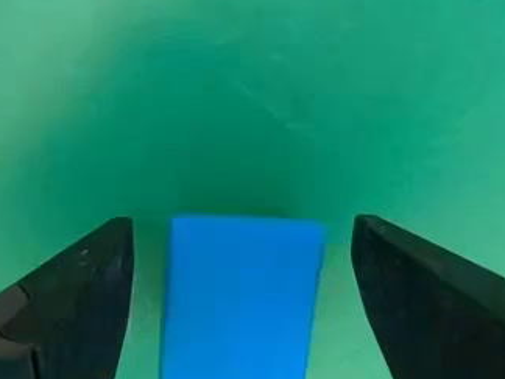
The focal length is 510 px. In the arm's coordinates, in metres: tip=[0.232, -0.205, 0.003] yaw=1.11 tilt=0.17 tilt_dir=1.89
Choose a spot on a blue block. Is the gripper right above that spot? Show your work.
Blue block: pixel (240, 309)
Going straight down, the gripper lands at: (241, 242)
Gap right in the image ≈ -0.004 m
Gap up in the image ≈ -0.006 m
Image right, in the arm's axes = (cos(yaw), sin(yaw)) = (cos(1.11), sin(1.11)) = (0.445, 0.896)
Image up, in the arm's axes = (-sin(yaw), cos(yaw)) = (-0.896, 0.445)
Move = gap right * image right + gap up * image up = -0.004 * (0.445, 0.896) + (-0.006) * (-0.896, 0.445) = (0.004, -0.006) m
New position = tip + move = (0.232, -0.205) + (0.004, -0.006) = (0.236, -0.211) m
Distance to move = sqrt(0.004^2 + (-0.006)^2) = 0.007 m
Lined up (within 0.02 m)? 0.007 < 0.02, so yes
